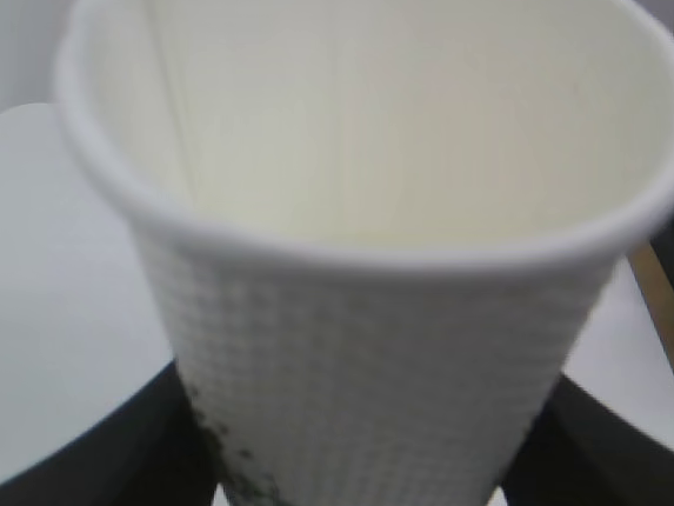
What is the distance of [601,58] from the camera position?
0.089 meters

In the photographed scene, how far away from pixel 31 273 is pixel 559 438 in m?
0.371

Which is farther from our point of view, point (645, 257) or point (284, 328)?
point (645, 257)

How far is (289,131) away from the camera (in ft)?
0.401

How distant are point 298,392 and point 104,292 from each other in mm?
323

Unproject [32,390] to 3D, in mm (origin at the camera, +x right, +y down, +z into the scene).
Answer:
(-155, 69, 303)

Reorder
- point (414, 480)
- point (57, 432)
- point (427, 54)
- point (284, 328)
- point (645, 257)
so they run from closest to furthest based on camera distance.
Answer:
point (284, 328) → point (414, 480) → point (427, 54) → point (57, 432) → point (645, 257)

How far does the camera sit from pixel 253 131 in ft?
0.389

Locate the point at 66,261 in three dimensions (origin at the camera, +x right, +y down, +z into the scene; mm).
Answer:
(-177, 5, 386)

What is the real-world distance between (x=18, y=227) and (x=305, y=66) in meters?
0.375

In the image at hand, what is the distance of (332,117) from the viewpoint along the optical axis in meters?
0.123

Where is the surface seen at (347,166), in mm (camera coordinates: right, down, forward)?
(2, -20, 130)

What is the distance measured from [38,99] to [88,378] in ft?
1.292

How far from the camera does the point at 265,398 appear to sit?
0.240 ft

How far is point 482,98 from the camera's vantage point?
11.0 cm

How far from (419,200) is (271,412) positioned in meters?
0.068

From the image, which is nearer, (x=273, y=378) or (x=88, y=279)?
(x=273, y=378)

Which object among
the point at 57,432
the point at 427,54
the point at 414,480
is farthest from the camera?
the point at 57,432

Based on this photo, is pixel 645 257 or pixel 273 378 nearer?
pixel 273 378

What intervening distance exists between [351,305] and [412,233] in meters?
0.079

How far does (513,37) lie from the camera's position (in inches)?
4.00

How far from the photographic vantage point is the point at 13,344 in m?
0.329

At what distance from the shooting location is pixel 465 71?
110 mm
